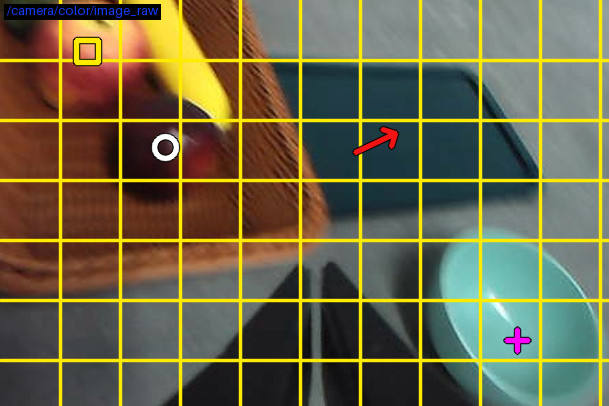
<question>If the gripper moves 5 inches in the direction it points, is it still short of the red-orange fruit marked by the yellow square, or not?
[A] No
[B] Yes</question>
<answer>[B]</answer>
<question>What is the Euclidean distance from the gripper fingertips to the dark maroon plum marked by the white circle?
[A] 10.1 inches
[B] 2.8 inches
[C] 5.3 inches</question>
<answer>[A]</answer>
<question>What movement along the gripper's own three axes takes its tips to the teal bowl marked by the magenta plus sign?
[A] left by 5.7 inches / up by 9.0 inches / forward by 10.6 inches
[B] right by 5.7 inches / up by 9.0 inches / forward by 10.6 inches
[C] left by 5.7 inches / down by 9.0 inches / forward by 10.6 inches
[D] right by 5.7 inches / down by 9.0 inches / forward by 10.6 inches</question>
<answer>[D]</answer>
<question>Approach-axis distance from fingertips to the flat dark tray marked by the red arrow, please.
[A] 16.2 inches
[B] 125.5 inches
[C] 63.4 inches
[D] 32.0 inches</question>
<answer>[A]</answer>
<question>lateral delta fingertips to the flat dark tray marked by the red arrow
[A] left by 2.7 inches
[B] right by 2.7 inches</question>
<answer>[B]</answer>
